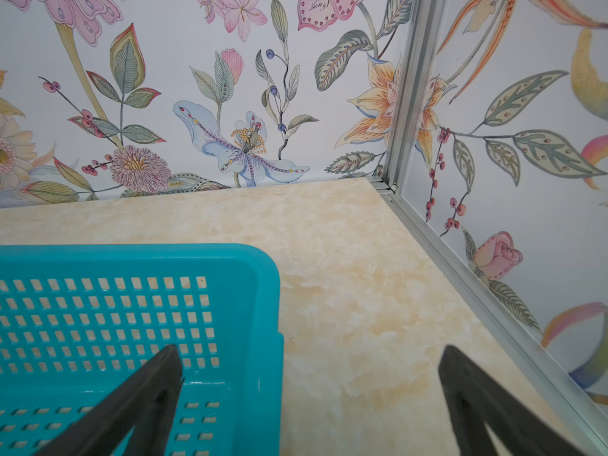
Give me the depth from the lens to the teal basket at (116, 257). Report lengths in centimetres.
15.5 centimetres.
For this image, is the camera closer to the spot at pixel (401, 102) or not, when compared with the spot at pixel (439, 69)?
No.
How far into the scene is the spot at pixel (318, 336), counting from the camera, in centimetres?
23.6 centimetres.
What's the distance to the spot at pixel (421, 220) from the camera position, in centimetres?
46.3 centimetres.
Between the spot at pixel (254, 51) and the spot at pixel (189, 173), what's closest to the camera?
The spot at pixel (254, 51).
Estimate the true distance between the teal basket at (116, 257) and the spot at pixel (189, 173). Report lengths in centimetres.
33.6 centimetres.
